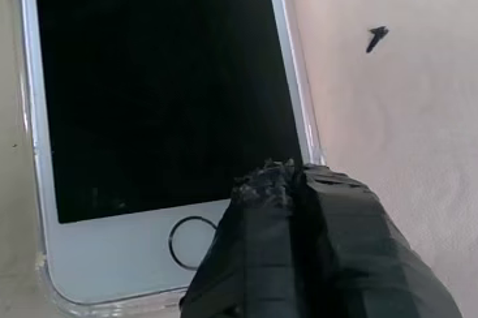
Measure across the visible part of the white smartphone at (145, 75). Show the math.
Real size ≈ 5.6 cm
Edges: (24, 99), (298, 47)
Size in the image = √((298 - 24)² + (99 - 47)²) = 279 px
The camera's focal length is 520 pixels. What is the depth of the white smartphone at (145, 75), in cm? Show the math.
Distance from the camera = focal length × real size / size in the image = 520 × 5.6 / 279 = 10.4 cm
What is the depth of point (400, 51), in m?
0.111
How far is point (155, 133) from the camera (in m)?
0.100
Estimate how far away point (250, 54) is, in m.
0.104
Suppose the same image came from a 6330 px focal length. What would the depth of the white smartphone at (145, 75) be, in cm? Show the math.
Distance from the camera = focal length × real size / size in the image = 6330 × 5.6 / 279 = 127.1 cm
